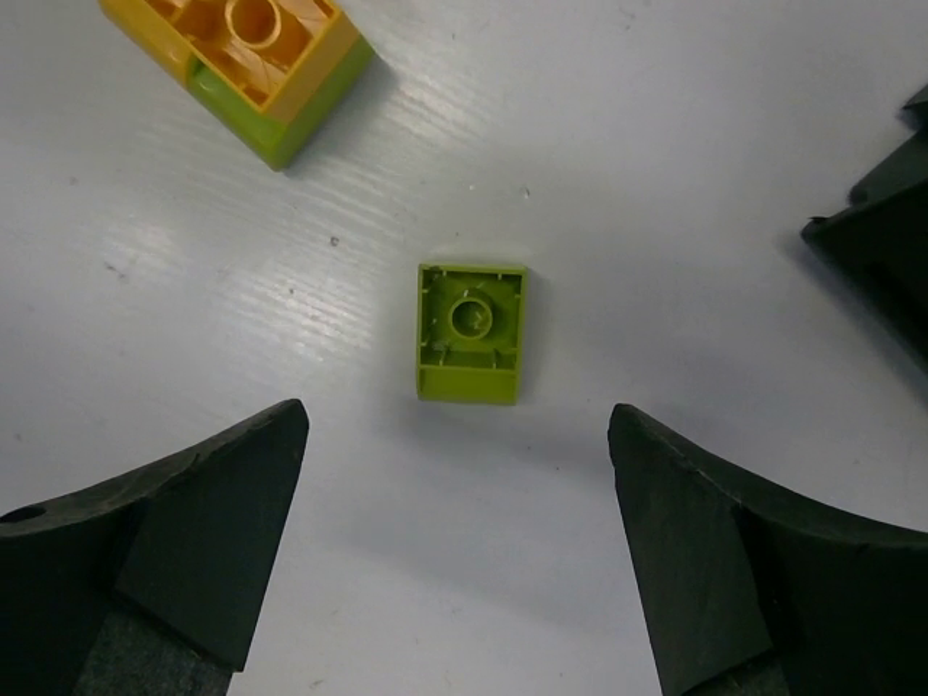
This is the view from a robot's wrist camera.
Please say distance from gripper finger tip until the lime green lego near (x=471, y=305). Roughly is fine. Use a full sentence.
From the fingertips, the distance to the lime green lego near (x=471, y=305) comes to 4 centimetres.
